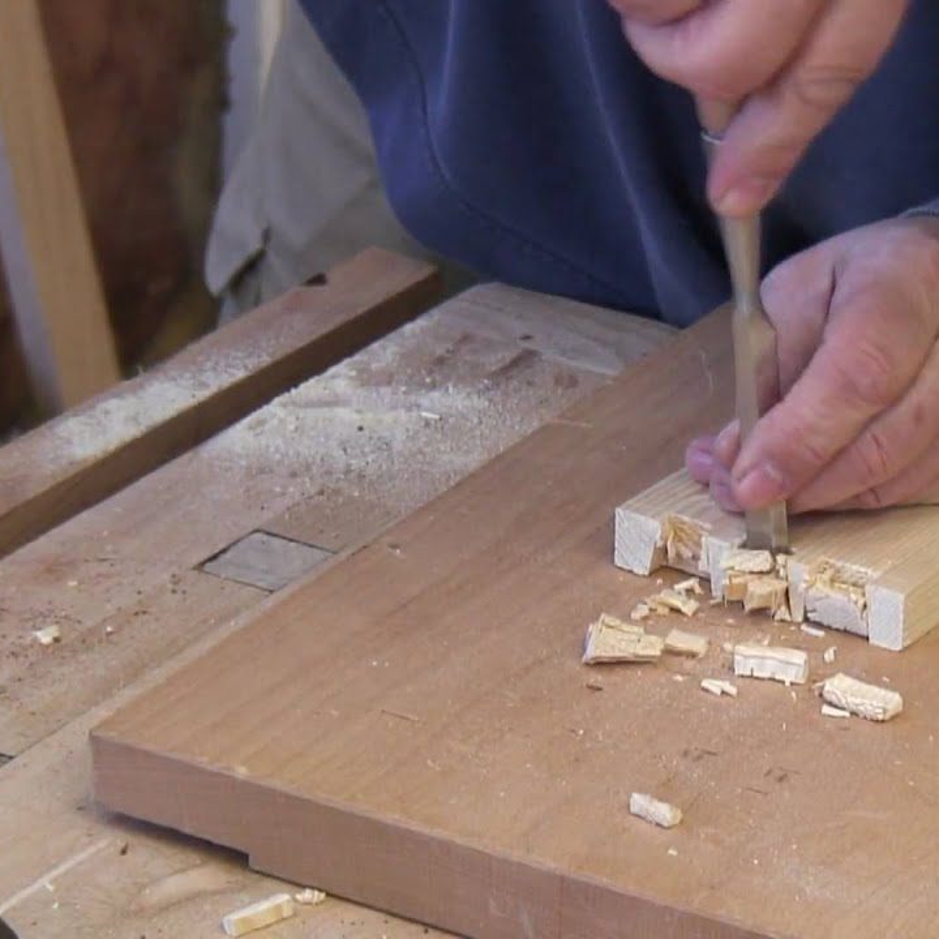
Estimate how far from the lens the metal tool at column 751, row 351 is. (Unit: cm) Approx. 89 centimeters
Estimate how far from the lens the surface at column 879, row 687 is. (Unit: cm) Approx. 83 centimeters
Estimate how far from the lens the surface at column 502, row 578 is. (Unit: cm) Approx. 89 centimeters
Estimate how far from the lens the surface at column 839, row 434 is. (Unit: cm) Approx. 89 centimeters
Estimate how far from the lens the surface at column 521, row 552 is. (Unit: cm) Approx. 90 centimeters
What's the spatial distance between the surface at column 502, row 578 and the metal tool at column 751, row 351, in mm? Approx. 98 millimeters
